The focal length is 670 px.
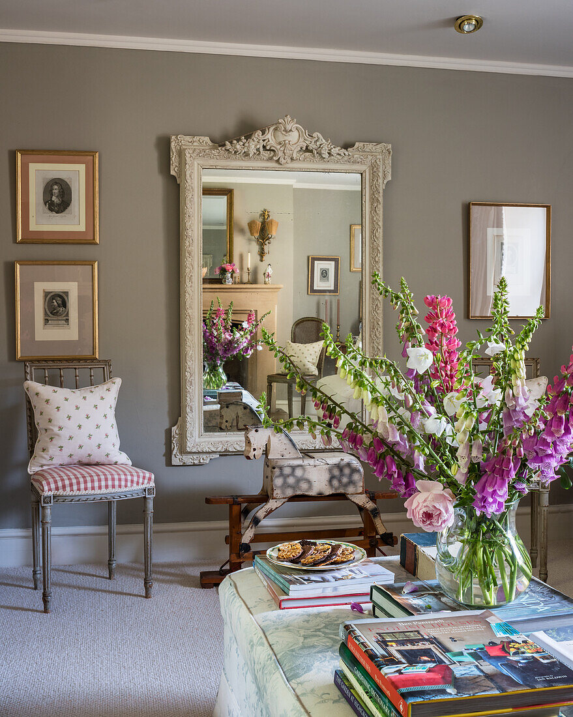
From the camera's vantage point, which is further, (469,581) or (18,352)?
(18,352)

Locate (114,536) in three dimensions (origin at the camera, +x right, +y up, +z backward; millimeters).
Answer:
(-873, -904, -3406)

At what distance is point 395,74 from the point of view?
377cm

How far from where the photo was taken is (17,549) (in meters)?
3.50

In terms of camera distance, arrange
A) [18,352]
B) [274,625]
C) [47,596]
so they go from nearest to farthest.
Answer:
[274,625], [47,596], [18,352]

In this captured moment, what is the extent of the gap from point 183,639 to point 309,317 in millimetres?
1784

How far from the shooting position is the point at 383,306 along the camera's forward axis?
3.79 metres

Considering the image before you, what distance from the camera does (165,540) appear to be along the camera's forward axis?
11.9ft

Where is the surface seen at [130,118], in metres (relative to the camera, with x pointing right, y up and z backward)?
(-0.82, 1.26, -3.53)

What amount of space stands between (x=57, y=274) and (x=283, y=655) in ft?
8.74

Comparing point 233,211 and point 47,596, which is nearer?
point 47,596

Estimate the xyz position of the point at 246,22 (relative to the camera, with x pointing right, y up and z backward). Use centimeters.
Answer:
(-20, 166, -331)

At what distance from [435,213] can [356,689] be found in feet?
10.4

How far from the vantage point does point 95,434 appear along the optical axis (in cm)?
317

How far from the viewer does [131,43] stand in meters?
3.49

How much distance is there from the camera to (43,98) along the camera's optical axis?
3.44 meters

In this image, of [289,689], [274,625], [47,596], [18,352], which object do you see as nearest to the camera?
[289,689]

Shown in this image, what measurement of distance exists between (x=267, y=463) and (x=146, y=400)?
815 mm

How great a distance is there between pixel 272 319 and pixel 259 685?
249 cm

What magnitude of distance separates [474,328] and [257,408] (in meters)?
1.39

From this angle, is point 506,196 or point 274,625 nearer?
point 274,625

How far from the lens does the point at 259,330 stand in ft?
11.8

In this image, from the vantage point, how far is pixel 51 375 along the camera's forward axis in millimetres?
3502
